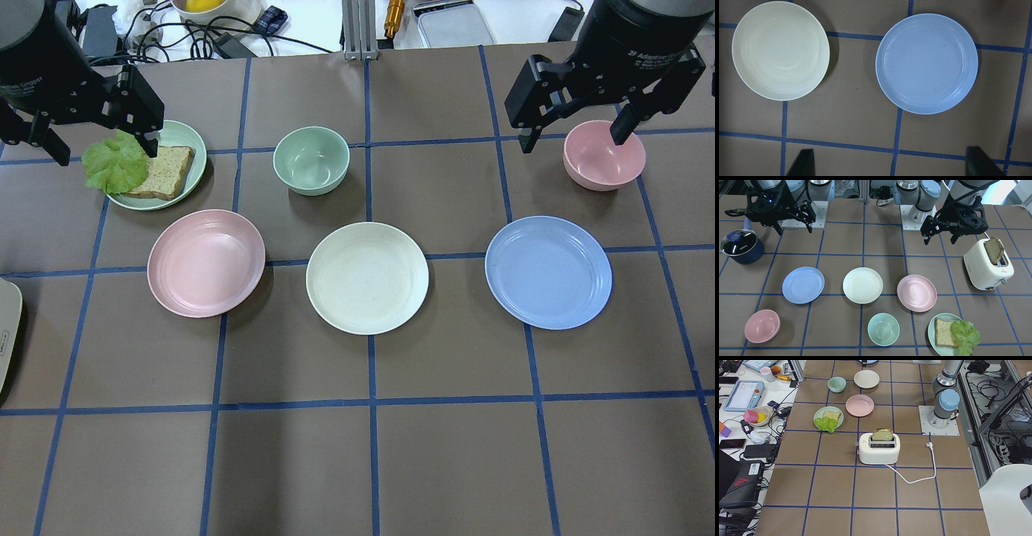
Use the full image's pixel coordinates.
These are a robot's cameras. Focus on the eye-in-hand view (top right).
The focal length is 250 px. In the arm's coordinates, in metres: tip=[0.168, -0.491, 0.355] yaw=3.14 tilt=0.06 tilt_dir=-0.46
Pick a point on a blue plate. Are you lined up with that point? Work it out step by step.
Blue plate: at (926, 62)
Going straight down, the gripper lands at: (886, 80)
Error right in the picture ~ 0.083 m
Error up in the picture ~ 0.036 m
Picture right, in the arm's axes = (cos(yaw), sin(yaw)) = (cos(3.14), sin(3.14)) = (-1.000, 0.002)
Picture up, in the arm's axes = (-sin(yaw), cos(yaw)) = (-0.002, -1.000)
Move = error right * picture right + error up * picture up = 0.083 * (-1.000, 0.002) + 0.036 * (-0.002, -1.000) = (-0.083, -0.036) m
Goal = tip + move = (0.168, -0.491) + (-0.083, -0.036) = (0.085, -0.527) m
Distance to move = sqrt((-0.083)**2 + (-0.036)**2) = 0.090 m
Lined up (within 0.02 m)? 0.090 >= 0.02, so no
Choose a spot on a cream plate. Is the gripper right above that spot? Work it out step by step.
Cream plate: at (781, 49)
Going straight down, the gripper lands at: (886, 80)
Error right in the picture ~ -0.218 m
Error up in the picture ~ 0.067 m
Picture right, in the arm's axes = (cos(yaw), sin(yaw)) = (cos(3.14), sin(3.14)) = (-1.000, 0.002)
Picture up, in the arm's axes = (-sin(yaw), cos(yaw)) = (-0.002, -1.000)
Move = error right * picture right + error up * picture up = -0.218 * (-1.000, 0.002) + 0.067 * (-0.002, -1.000) = (0.218, -0.067) m
Goal = tip + move = (0.168, -0.491) + (0.218, -0.067) = (0.386, -0.558) m
Distance to move = sqrt(0.218**2 + (-0.067)**2) = 0.228 m
Lined up (within 0.02 m)? 0.228 >= 0.02, so no
